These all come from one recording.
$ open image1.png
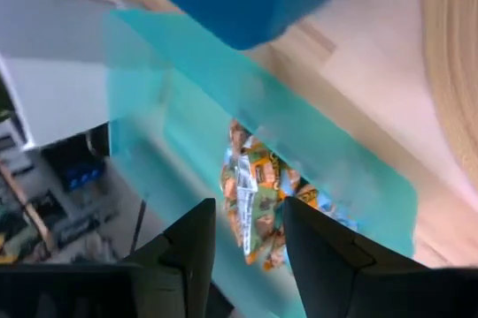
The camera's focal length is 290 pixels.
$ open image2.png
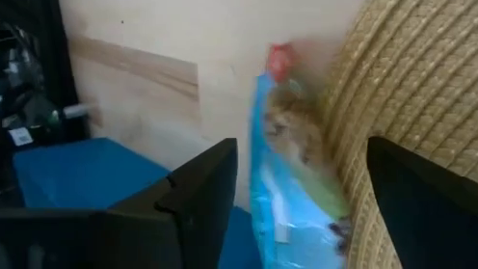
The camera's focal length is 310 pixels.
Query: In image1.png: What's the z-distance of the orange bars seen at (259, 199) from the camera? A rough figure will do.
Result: 229 mm, roughly.
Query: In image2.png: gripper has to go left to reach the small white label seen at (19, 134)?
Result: Yes
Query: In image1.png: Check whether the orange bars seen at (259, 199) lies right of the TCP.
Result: Yes
